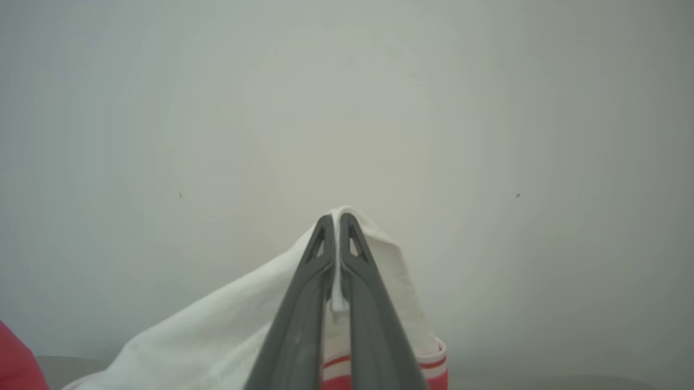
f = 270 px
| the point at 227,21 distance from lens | 404 mm. |
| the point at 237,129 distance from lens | 448 mm. |
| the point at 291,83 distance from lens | 416 mm. |
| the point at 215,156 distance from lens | 466 mm. |
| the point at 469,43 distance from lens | 368 mm. |
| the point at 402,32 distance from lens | 376 mm. |
